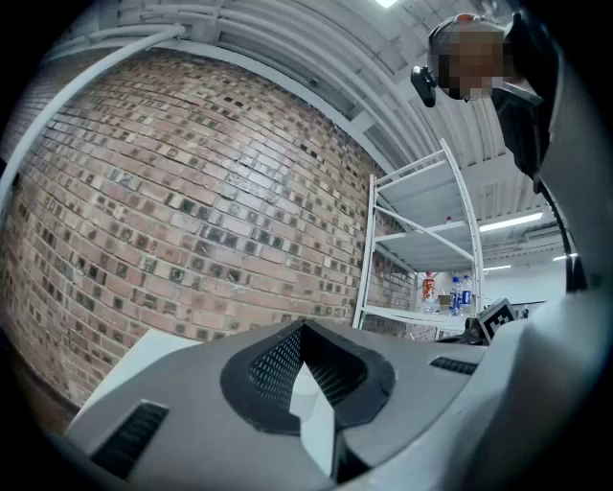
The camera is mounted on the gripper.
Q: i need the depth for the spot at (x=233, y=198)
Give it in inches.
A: about 21.6 in
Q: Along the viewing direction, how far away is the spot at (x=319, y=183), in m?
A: about 0.814 m
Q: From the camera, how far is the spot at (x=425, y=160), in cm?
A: about 68.1 cm
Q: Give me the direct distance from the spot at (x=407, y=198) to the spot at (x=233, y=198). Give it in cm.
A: about 119.6 cm
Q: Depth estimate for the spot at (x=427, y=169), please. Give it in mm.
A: about 693 mm
